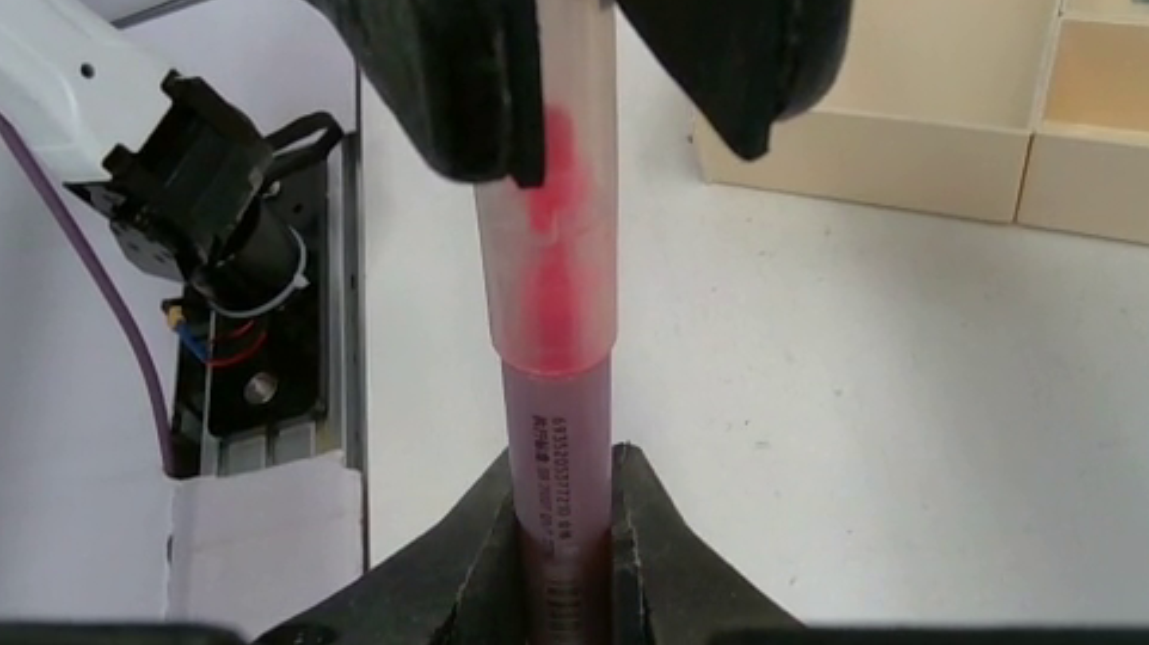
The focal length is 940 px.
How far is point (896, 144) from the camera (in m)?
0.447
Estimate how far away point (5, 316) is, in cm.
62.4
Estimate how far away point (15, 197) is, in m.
0.682
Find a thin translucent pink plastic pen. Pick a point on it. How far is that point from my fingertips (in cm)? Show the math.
Where the fingertips would meet: at (577, 461), depth ≈ 14.9 cm
Thin translucent pink plastic pen: at (550, 237), depth ≈ 7.5 cm
Forward = object depth - fingertip depth = 7.5 - 14.9 = -7.4 cm
Right of the fingertips ≈ 0.1 cm
Down from the fingertips ≈ -2.6 cm
Total distance = sqrt(forward^2 + right^2 + down^2) = sqrt((-7.4)^2 + 0.1^2 + (-2.6)^2) = 7.8 cm
